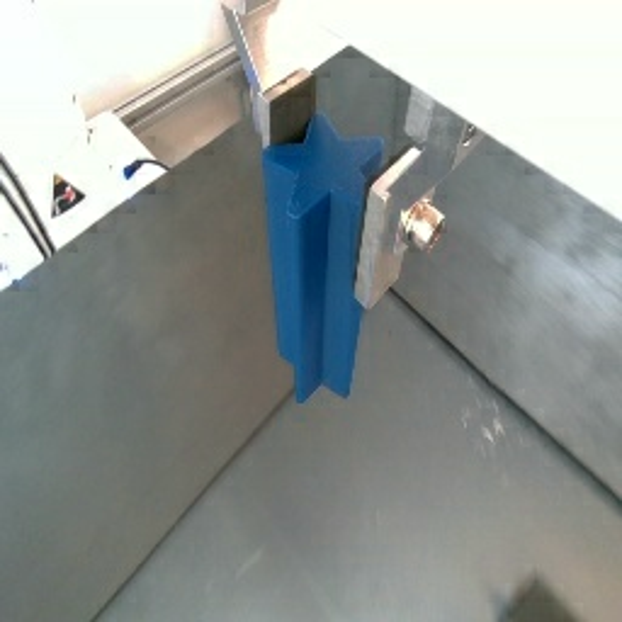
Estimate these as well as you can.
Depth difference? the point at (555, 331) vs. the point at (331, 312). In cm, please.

about 24 centimetres

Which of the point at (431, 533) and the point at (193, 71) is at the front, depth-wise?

the point at (431, 533)

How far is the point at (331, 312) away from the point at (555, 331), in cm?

about 35 centimetres

